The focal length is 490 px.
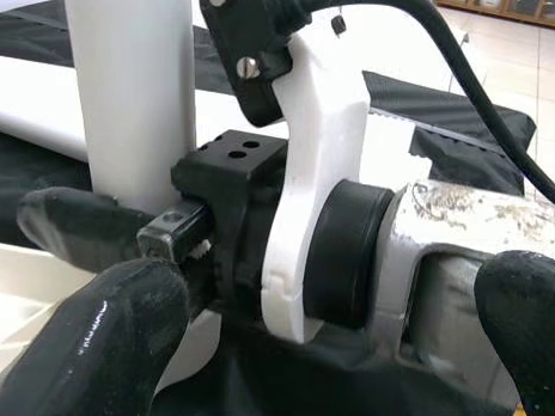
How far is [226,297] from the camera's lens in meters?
0.138

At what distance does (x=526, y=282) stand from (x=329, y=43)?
8.0 centimetres

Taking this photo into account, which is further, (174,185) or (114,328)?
(174,185)

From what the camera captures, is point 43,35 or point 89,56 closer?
point 89,56

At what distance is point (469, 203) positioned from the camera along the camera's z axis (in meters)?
0.123

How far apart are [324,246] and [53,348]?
76mm

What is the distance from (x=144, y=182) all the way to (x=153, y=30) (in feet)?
0.147

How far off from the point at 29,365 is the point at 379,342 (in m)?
0.091

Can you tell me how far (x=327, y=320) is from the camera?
132mm

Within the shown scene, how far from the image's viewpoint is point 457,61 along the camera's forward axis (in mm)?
147

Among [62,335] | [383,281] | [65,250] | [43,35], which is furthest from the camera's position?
[43,35]

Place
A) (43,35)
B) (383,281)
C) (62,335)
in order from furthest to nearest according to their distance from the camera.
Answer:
(43,35)
(383,281)
(62,335)

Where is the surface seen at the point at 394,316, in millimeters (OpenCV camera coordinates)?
(30, 28, 120)

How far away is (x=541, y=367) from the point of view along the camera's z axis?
2.88 inches

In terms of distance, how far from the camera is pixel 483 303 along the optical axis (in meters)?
0.092

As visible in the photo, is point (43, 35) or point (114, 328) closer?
point (114, 328)

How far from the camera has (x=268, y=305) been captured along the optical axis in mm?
126

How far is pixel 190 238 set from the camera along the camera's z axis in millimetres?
130

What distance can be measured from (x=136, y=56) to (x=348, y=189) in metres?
0.070

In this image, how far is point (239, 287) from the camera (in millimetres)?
133

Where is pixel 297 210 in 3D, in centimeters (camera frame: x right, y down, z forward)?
(0.5, 0.1, 12.4)

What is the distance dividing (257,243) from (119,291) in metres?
0.061

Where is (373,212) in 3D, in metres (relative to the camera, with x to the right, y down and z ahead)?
(0.025, 0.001, 0.125)
